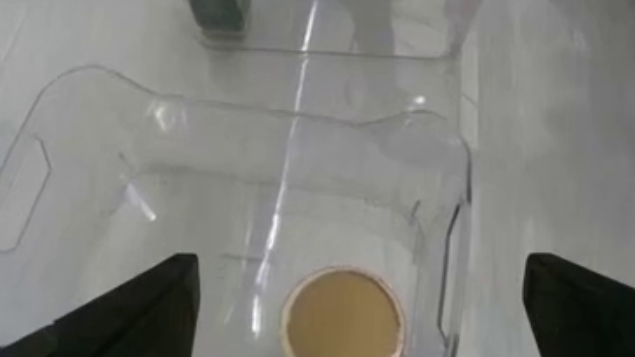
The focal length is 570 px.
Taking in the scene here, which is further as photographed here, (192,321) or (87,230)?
(87,230)

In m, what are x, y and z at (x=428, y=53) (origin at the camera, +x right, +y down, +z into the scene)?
(0.092, -0.104, 0.467)

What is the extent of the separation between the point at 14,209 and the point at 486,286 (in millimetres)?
299

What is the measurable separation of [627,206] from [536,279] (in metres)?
0.35

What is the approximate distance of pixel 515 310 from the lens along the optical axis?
14.64 inches

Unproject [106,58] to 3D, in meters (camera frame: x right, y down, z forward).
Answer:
(-0.181, -0.103, 0.482)

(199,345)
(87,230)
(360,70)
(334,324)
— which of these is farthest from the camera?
(360,70)

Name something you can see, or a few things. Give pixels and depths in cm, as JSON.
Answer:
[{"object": "tan-lidded spice jar", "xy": [343, 328], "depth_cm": 25.9}]

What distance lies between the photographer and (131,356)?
7.5cm

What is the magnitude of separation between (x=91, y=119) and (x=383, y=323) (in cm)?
30.8

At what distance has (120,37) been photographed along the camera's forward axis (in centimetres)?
49.2

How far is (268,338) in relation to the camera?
37.0cm

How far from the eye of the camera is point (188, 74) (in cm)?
47.0

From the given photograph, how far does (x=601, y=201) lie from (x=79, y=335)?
406 millimetres

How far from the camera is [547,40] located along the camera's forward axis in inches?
18.49

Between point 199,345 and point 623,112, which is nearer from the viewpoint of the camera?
point 199,345

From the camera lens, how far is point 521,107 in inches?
17.39

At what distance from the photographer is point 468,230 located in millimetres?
397
